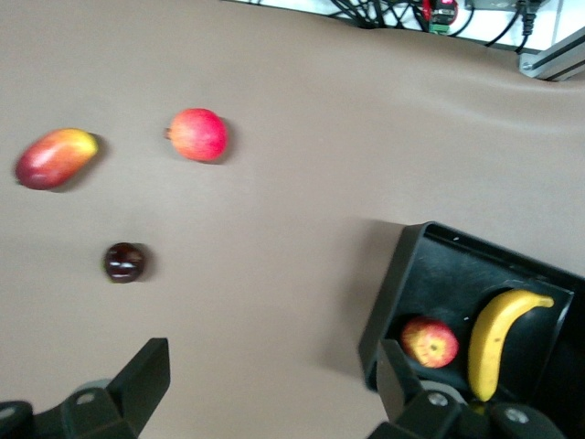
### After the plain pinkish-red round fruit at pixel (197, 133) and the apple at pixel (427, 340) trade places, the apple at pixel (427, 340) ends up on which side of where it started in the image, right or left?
left

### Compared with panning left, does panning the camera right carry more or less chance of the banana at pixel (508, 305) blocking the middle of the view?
more

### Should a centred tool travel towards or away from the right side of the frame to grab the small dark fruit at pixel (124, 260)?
away from

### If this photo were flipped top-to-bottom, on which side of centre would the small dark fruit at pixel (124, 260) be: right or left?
left

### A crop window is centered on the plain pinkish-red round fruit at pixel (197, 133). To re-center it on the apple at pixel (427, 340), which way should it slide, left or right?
right

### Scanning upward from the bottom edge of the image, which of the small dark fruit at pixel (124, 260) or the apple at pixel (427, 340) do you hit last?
the small dark fruit

